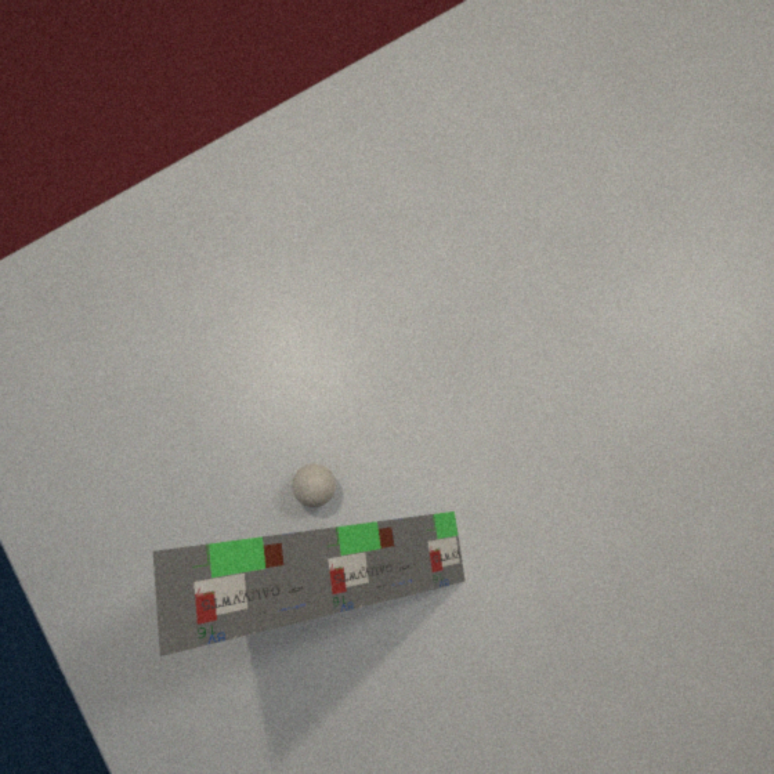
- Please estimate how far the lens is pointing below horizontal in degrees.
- 79°
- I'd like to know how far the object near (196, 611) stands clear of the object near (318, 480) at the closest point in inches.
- 0.5 inches
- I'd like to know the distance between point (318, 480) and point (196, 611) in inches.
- 4.8 inches
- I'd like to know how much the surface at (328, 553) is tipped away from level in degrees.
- 46°
